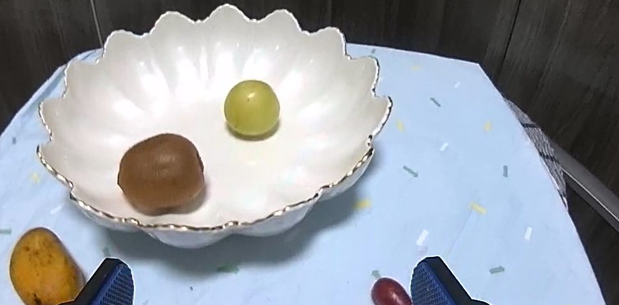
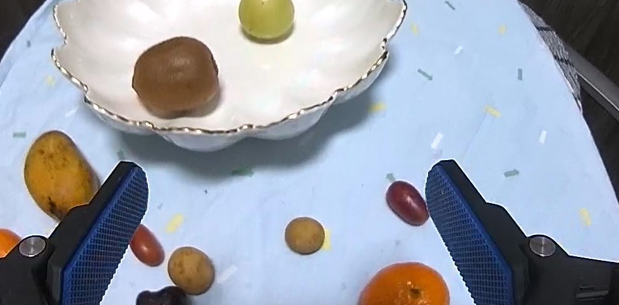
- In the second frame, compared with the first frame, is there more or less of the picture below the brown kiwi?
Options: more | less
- more
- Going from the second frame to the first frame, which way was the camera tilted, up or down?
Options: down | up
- up
